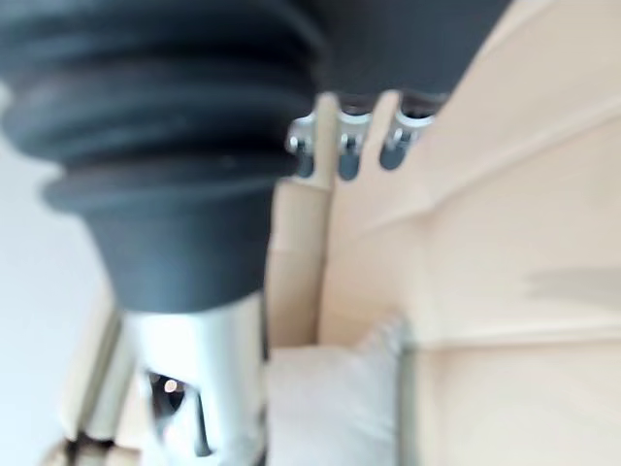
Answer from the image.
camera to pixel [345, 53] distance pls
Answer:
About 6.3cm.
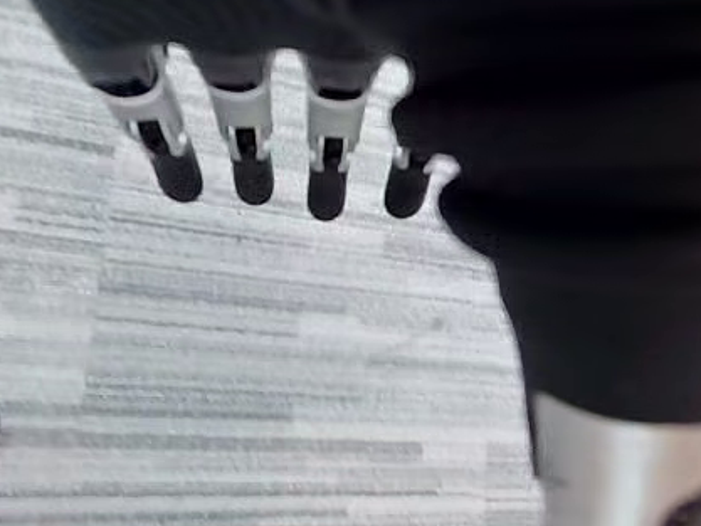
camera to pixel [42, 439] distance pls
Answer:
About 45.9cm.
